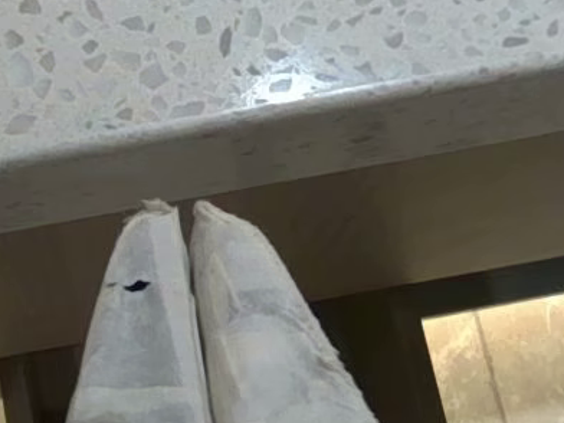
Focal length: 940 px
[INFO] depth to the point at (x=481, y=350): 1037mm
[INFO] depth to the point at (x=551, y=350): 1055mm
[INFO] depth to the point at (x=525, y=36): 177mm
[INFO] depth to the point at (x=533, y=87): 180mm
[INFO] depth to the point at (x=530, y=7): 180mm
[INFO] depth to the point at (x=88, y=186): 168mm
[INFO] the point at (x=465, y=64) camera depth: 174mm
